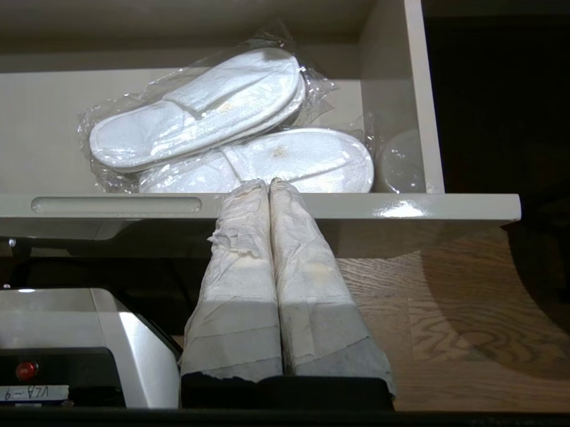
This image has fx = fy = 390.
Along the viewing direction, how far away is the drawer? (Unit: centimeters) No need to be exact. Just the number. 54
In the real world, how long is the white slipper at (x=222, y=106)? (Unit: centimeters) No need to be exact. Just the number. 26
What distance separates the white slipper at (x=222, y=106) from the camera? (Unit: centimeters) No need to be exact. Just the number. 46
